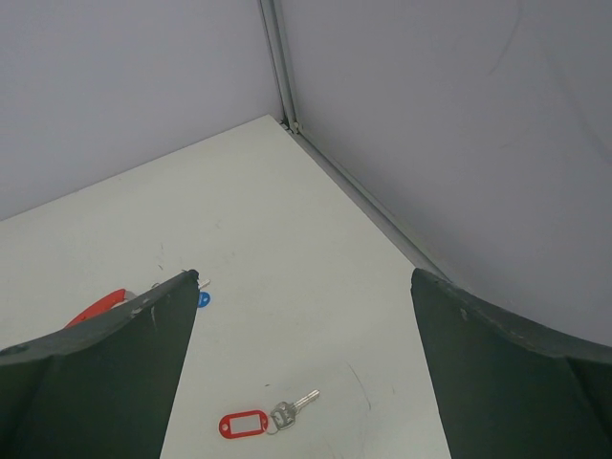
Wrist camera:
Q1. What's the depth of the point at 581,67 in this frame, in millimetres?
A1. 248

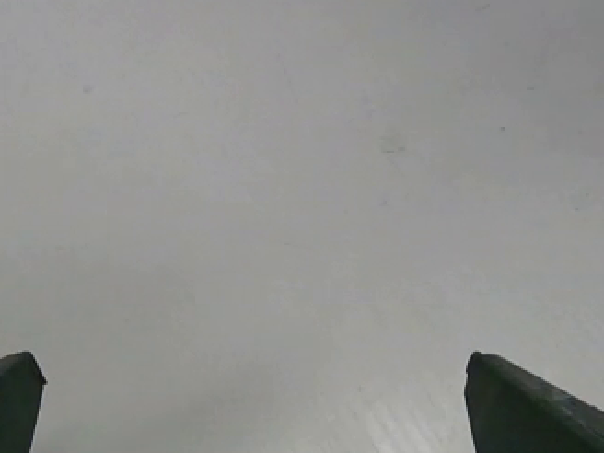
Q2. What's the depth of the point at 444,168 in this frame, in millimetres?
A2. 280

